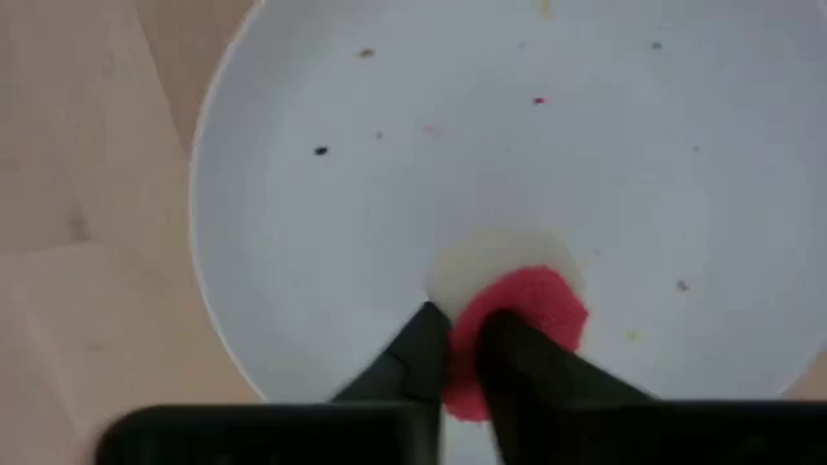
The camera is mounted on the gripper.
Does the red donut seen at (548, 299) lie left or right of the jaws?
My answer: right.
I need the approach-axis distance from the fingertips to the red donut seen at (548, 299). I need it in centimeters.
0.8cm in the pointing direction.
